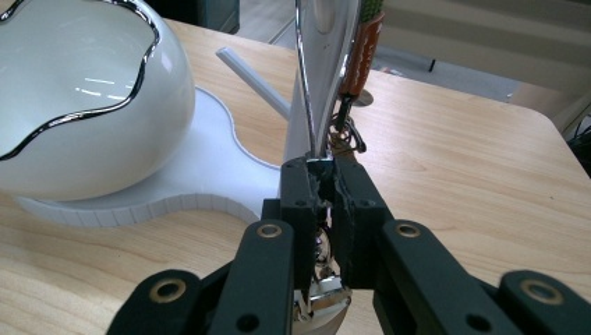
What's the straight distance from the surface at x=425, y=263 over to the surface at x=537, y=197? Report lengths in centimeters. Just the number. 28.6
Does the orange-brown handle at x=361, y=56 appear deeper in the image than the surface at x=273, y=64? no
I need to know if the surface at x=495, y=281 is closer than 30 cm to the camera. yes
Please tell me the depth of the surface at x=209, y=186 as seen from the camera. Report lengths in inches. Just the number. 8.3
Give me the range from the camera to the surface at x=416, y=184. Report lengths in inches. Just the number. 10.3
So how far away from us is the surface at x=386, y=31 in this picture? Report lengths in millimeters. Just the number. 1386
